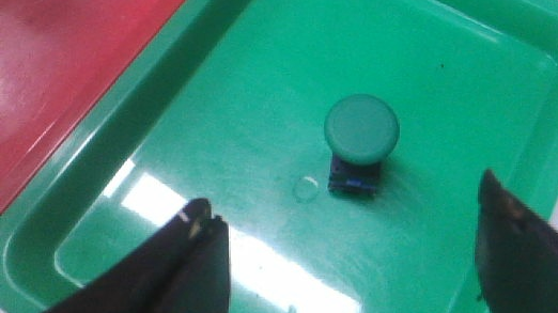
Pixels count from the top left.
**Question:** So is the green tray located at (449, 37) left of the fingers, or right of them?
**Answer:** right

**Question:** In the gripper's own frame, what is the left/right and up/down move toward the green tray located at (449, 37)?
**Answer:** 7.4 centimeters right, 2.7 centimeters down

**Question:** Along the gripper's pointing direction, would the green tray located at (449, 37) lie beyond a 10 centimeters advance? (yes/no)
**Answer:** yes

